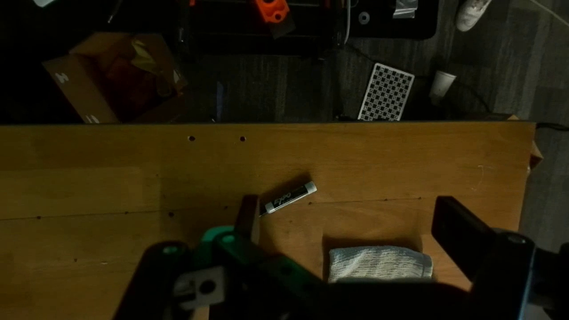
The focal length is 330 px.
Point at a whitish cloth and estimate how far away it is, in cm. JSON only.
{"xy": [388, 262], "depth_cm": 61.3}
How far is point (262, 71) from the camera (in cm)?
137.7
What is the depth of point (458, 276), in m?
0.671
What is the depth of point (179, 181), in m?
0.532
